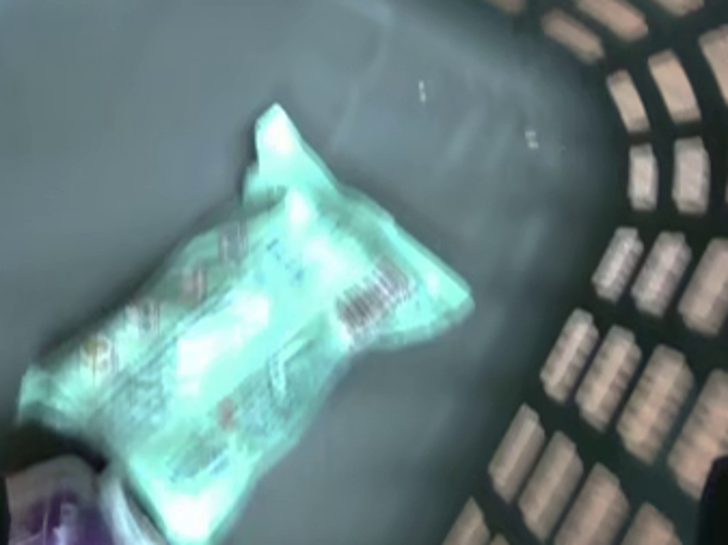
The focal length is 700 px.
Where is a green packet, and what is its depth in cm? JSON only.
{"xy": [195, 381], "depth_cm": 22.8}
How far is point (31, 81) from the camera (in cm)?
24.7
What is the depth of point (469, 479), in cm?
24.8
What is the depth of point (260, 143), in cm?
24.1
